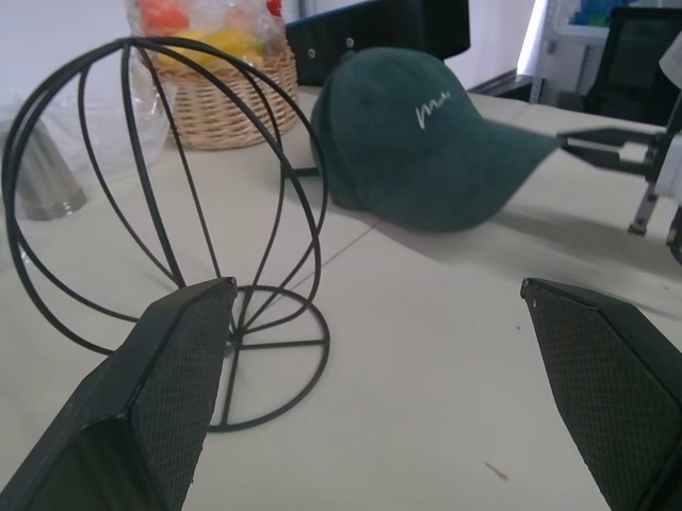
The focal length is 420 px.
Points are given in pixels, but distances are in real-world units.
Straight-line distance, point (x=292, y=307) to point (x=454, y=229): 16cm.
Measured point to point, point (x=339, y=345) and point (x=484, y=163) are 20cm apart.
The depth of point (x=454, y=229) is 37cm.
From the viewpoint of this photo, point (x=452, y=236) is 38cm away.
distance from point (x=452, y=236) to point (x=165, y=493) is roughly 35cm
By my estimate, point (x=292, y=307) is 32cm from the camera.
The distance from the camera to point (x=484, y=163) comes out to 36cm.
